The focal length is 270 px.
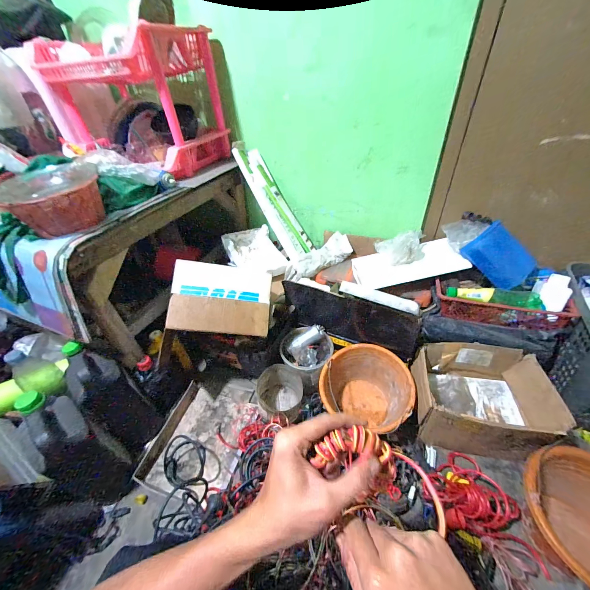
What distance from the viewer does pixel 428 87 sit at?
0.726 meters

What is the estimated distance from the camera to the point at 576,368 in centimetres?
71.3

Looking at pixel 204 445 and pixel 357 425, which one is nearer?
pixel 357 425

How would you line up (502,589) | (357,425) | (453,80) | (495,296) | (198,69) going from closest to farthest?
(357,425) → (502,589) → (453,80) → (495,296) → (198,69)

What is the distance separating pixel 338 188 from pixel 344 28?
421 millimetres

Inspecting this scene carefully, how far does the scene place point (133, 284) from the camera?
77.8cm

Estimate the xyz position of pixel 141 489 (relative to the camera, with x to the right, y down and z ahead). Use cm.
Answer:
(-42.0, 53.4, 73.4)

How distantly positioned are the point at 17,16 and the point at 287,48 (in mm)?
776

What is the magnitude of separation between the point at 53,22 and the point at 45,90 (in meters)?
0.224

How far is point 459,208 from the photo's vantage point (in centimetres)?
87.6

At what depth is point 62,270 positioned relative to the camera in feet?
1.882

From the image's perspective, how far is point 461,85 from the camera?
693 millimetres

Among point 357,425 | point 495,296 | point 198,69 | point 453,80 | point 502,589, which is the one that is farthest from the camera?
point 198,69

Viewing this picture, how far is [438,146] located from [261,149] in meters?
0.597

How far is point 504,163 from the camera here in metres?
0.774

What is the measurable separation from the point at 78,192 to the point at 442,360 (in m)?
1.015

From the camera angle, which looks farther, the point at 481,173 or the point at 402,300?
the point at 481,173

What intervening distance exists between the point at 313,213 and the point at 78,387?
925 mm

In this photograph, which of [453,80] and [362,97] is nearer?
[453,80]

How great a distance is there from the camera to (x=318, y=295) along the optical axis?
863mm

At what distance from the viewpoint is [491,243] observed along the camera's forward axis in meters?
0.784

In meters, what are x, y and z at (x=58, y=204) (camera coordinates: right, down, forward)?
(-0.486, -0.185, 0.550)

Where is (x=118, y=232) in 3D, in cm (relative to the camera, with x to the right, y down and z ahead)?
(-44.5, -15.8, 67.3)
